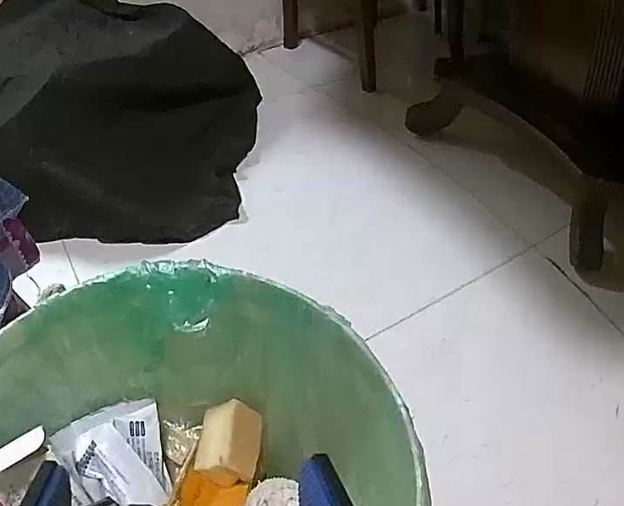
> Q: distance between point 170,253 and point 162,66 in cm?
About 45.4 cm
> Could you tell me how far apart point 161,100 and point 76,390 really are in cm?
About 98.2 cm
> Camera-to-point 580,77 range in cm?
About 91.6 cm
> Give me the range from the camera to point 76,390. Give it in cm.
About 29.4 cm
